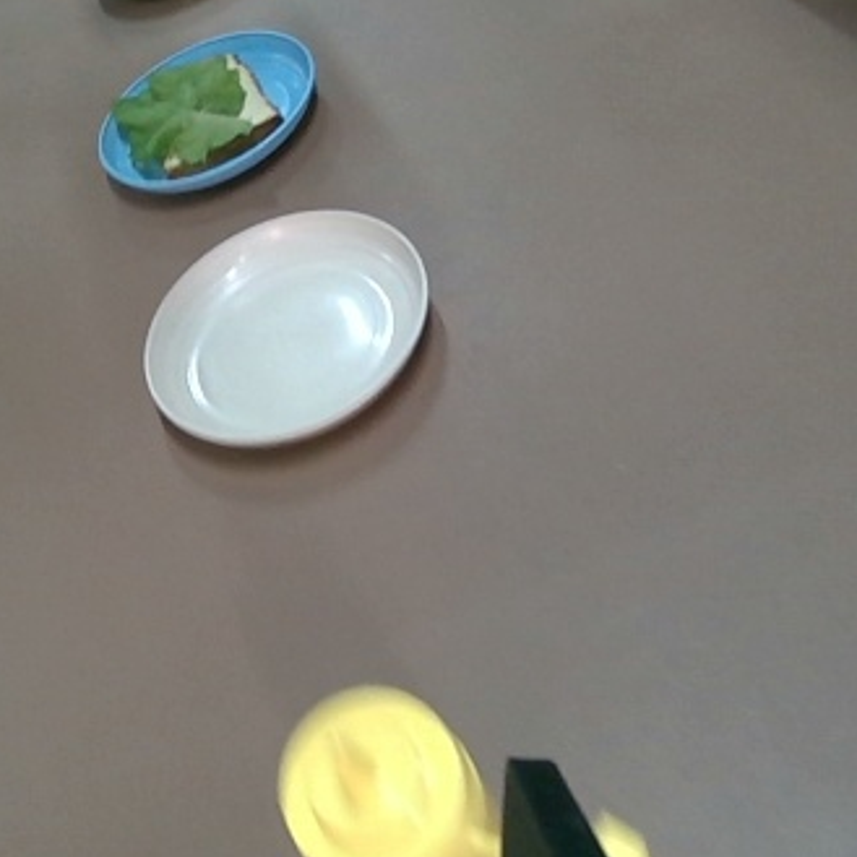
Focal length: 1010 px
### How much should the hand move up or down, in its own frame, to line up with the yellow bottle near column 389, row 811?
7.7 centimeters down

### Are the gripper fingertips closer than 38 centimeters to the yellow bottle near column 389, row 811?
yes

